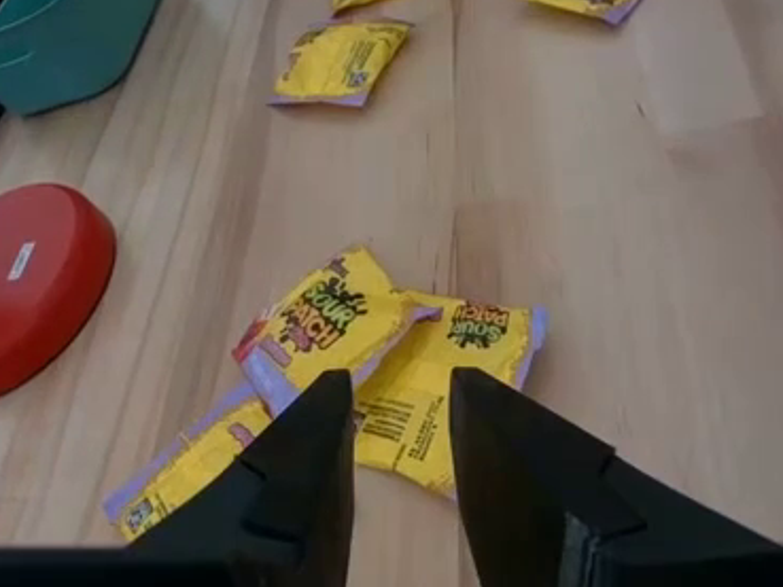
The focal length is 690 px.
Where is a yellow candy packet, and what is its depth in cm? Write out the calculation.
Pixel: (486, 338)
Opposite edges: (397, 471), (482, 305)
Size in the image = sqrt((482 - 397)**2 + (471 - 305)**2) = 186 px
Actual size ~ 7.3 cm
Depth = focal length * actual size / size in the image = 690 * 7.3 / 186 = 27.1 cm
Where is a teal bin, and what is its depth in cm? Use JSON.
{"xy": [49, 56], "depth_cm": 49.5}
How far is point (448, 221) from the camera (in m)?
0.32
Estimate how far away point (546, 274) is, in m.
0.28
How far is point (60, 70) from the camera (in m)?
0.51
